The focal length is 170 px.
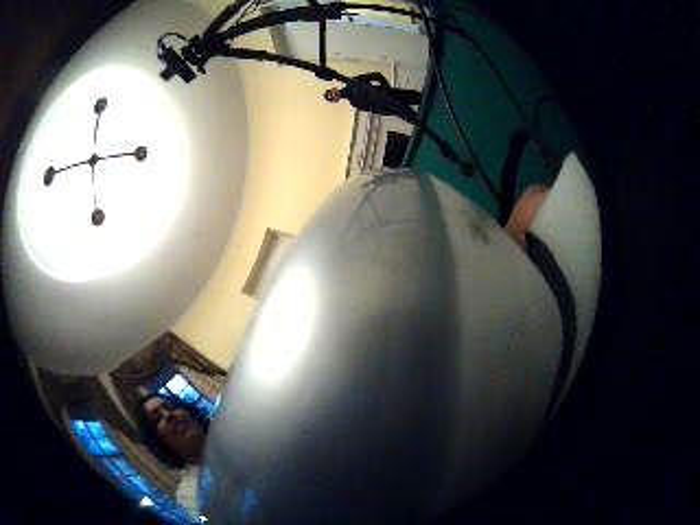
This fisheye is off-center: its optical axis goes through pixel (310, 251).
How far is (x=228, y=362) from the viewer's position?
7.644 feet

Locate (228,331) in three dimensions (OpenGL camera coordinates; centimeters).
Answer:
(-148.8, -146.7, -271.3)

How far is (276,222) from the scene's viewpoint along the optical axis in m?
3.758

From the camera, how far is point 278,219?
3.738m

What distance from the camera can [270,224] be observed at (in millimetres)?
3795

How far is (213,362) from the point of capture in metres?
2.243

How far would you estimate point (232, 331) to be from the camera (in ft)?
8.929

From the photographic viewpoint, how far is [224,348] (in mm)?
2481

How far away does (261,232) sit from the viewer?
3.887 meters

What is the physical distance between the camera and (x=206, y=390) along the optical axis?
1.753 meters

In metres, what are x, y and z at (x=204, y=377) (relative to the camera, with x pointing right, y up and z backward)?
(-1.613, -1.932, -1.905)

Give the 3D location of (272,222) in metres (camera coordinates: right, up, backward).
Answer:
(-0.863, 0.666, -3.776)
